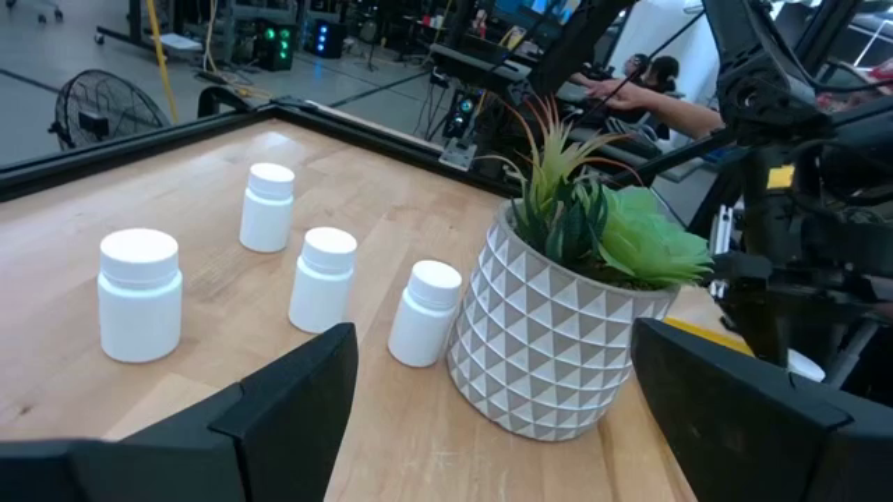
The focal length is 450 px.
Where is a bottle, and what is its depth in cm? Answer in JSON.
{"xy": [141, 278], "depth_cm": 23.8}
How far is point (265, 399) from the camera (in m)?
0.068
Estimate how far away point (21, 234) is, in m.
0.324
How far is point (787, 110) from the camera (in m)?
0.371
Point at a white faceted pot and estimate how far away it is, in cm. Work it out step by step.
Location: (537, 349)
Edges: (466, 294), (627, 377)
Size in the image = √((627 − 466)² + (377 − 294)²) = 181 px
Actual size ≈ 11.8 cm
Distance = focal length × actual size / size in the image = 450 × 11.8 / 181 = 29.3 cm
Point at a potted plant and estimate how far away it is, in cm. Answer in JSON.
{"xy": [588, 262], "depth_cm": 26.0}
